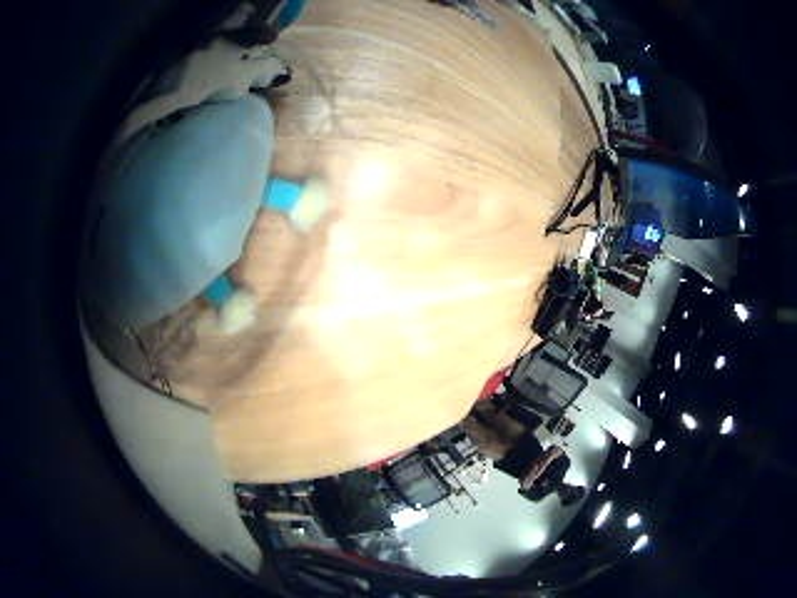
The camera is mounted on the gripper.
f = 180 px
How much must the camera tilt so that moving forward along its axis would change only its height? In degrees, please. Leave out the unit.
39
